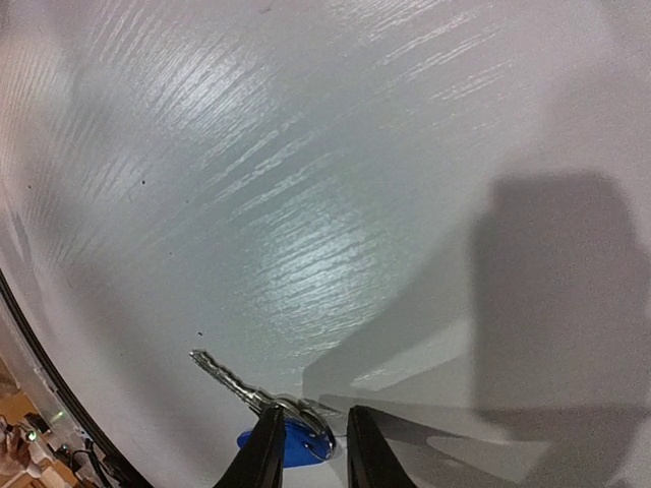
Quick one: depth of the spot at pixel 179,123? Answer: Around 77 mm.
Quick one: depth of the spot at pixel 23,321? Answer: Around 246 mm.
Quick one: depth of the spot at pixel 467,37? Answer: Around 46 mm.
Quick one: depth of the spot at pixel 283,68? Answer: Around 62 mm.
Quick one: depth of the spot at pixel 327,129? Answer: Around 63 mm.
